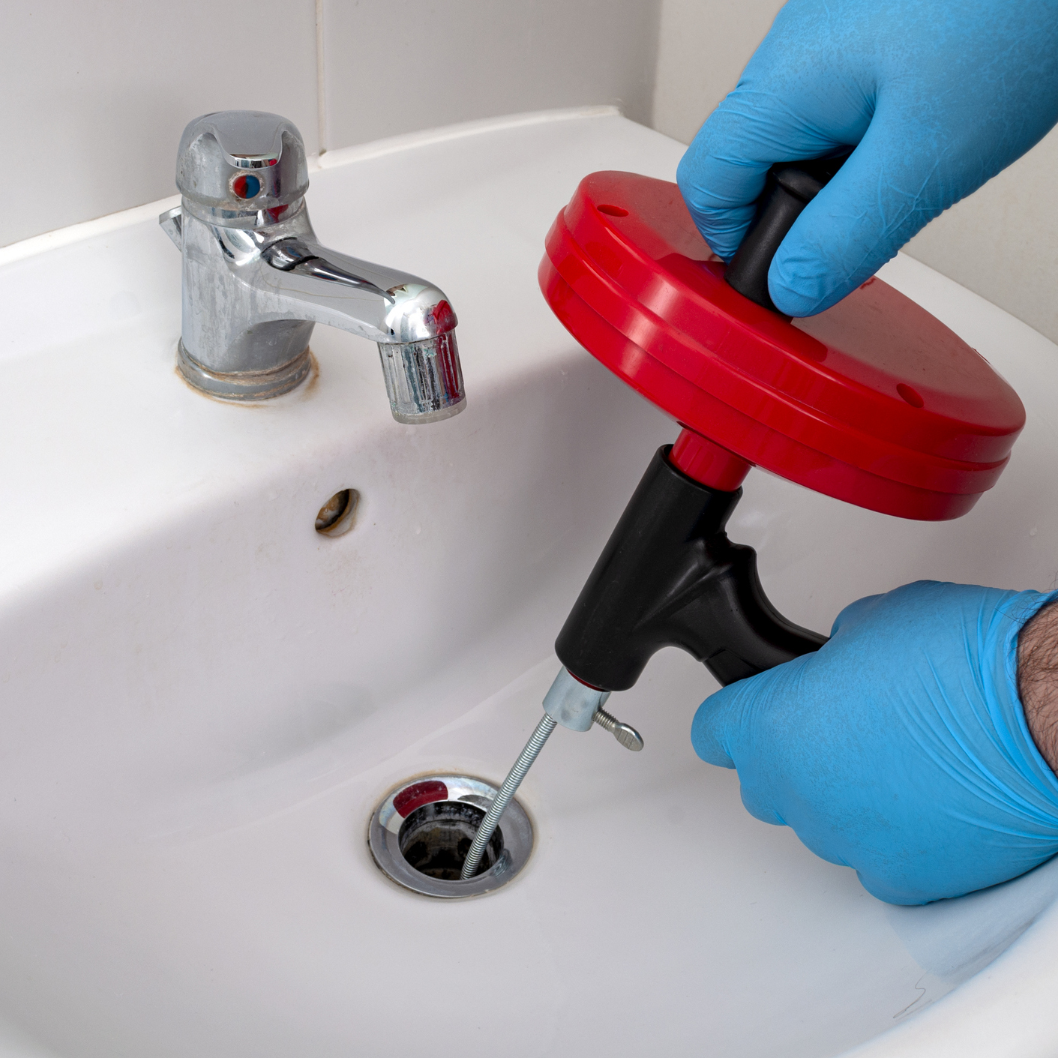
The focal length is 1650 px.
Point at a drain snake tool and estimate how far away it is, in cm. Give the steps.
Location: (737, 418)
Edges: (463, 876), (839, 157)
Apparent span = √((839 − 463)² + (876 − 157)²) = 811 px
True span ≈ 27.5 cm
Distance from the camera = focal length × true span ÷ apparent span = 1650 × 27.5 ÷ 811 = 55.9 cm
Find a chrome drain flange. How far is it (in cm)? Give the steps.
Location: (448, 835)
Edges: (370, 827), (534, 846)
Apparent span = √((534 − 370)² + (846 − 827)²) = 165 px
True span ≈ 6.9 cm
Distance from the camera = focal length × true span ÷ apparent span = 1650 × 6.9 ÷ 165 = 69.0 cm
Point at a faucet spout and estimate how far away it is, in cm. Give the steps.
Location: (290, 281)
Edges: (178, 172), (446, 418)
Apparent span = √((446 − 178)² + (418 − 172)²) = 364 px
True span ≈ 12.9 cm
Distance from the camera = focal length × true span ÷ apparent span = 1650 × 12.9 ÷ 364 = 58.5 cm
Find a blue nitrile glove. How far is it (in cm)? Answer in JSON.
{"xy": [903, 746], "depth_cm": 56.1}
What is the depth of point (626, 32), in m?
0.885
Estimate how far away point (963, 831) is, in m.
0.551
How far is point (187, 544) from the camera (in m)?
0.598
